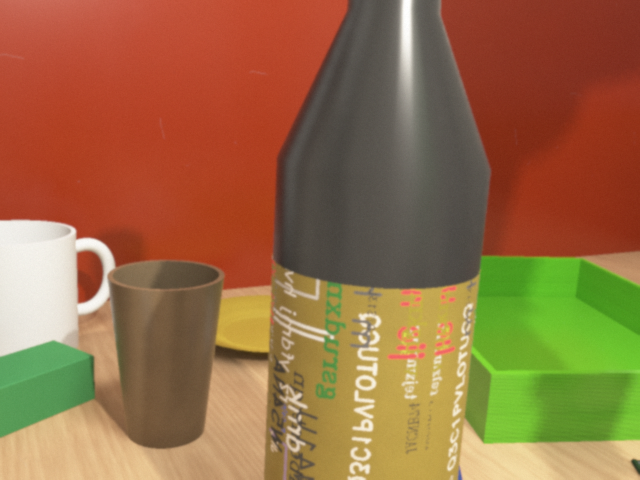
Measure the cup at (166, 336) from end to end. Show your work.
Actual size ≈ 11.4 cm
Edges: (166, 260), (166, 448)
Size in pixels = 448 - 260 = 188 px
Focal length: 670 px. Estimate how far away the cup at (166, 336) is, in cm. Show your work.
Distance = focal length × actual size / size in pixels = 670 × 11.4 / 188 = 40.6 cm
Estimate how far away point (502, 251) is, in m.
0.887
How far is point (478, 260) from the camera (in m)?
0.230
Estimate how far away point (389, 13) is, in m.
0.213
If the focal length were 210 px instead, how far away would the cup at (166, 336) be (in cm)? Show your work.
Distance = focal length × actual size / size in pixels = 210 × 11.4 / 188 = 12.7 cm
